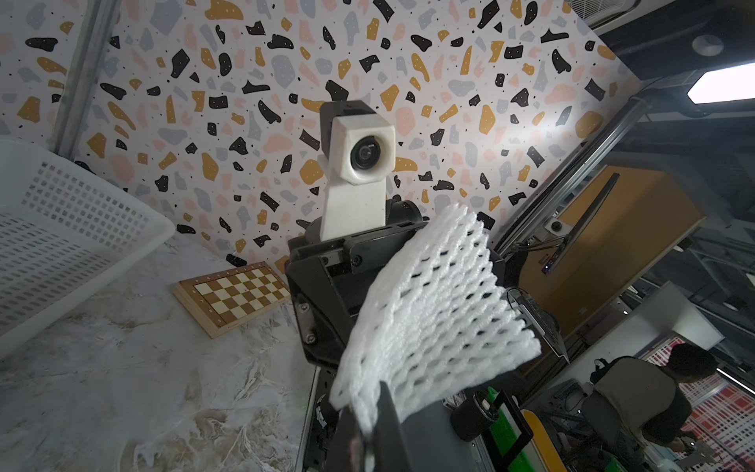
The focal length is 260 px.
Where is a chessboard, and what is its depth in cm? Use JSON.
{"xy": [226, 297], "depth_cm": 54.2}
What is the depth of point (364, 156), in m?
0.15
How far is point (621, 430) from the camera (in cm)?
173.8
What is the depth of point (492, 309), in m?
0.11
